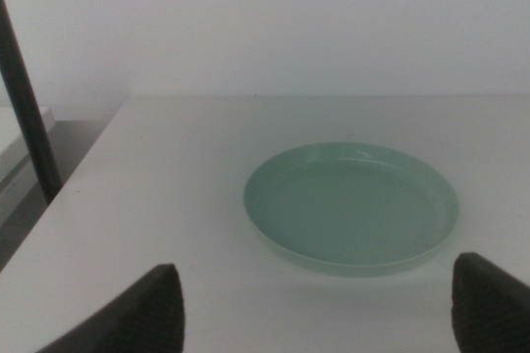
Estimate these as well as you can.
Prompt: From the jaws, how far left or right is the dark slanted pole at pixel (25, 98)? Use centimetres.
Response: 23.9 to the left

